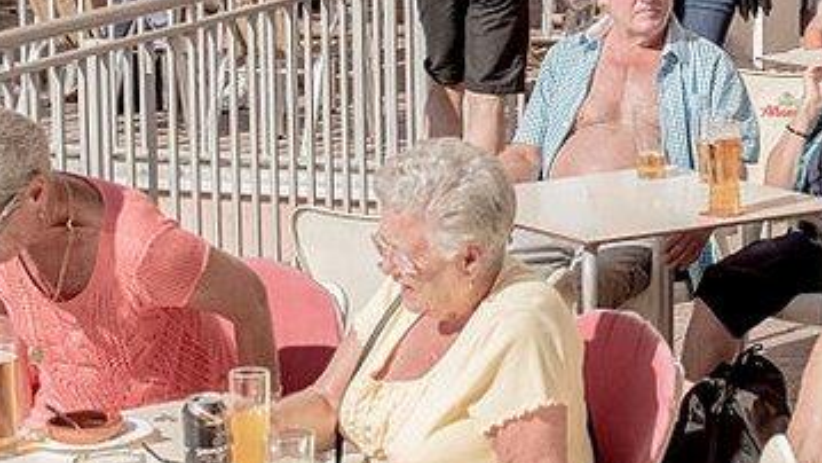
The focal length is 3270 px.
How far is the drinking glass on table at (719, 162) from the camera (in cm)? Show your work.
Edges: (719, 119), (726, 215)
Real span ≈ 22.9 cm
Span in pixels = √((726 − 719)² + (215 − 119)²) = 96 px
Depth = focal length × real span ÷ span in pixels = 3270 × 22.9 ÷ 96 = 780.0 cm
